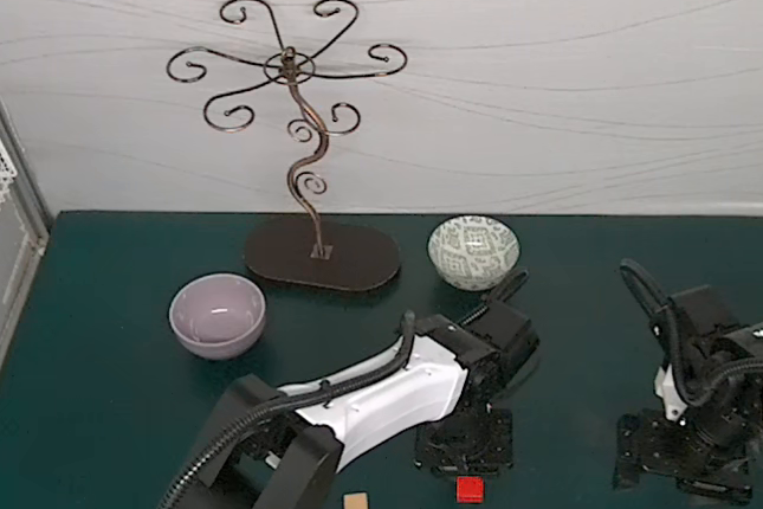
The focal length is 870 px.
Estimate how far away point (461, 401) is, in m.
0.731
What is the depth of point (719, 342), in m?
0.660
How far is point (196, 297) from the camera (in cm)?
107.4
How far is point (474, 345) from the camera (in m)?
0.754
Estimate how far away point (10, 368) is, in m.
1.092
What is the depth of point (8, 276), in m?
1.206
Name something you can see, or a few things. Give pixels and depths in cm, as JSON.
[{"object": "patterned white green bowl", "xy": [471, 252], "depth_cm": 118.9}, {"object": "purple bowl", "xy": [218, 314], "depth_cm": 109.1}, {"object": "brown metal jewelry stand", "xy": [355, 257], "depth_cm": 117.9}]
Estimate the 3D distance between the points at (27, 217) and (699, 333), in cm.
94.9
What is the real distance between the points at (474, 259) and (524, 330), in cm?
35.6
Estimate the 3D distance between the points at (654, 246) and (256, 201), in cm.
56.7
